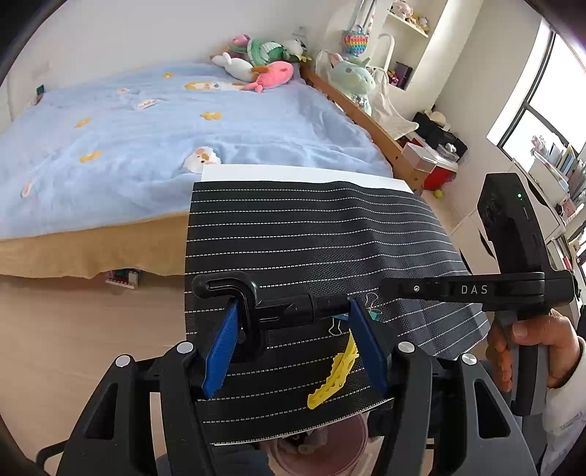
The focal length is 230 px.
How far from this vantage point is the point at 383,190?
1.212ft

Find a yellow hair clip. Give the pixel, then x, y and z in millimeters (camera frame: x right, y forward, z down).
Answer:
(334, 377), at (33, 168, 110)

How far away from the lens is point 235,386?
0.511 ft

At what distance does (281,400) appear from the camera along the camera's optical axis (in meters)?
0.157

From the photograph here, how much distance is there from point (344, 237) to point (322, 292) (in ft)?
0.282

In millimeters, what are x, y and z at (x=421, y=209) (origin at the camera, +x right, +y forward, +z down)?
(236, 373, -73)

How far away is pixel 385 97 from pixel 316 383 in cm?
150.6

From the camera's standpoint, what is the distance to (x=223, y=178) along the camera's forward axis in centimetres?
29.6

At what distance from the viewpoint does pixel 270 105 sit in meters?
0.687

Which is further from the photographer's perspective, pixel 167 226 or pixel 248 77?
pixel 248 77

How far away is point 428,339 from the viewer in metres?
0.220

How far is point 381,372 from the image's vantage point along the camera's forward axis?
6.7cm

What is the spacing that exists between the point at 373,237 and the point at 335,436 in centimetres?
53.7

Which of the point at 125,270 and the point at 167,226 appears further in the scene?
the point at 125,270

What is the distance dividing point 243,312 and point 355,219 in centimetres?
22.7

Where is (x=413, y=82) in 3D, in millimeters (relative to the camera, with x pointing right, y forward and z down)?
(794, 1060, -1124)

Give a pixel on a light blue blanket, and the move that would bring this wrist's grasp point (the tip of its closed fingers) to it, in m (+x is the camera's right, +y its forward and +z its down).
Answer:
[164, 128], offset (-0.349, 0.333, -0.353)

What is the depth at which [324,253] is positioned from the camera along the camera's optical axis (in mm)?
257

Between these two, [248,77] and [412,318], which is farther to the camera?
[248,77]

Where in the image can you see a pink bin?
[321, 452]
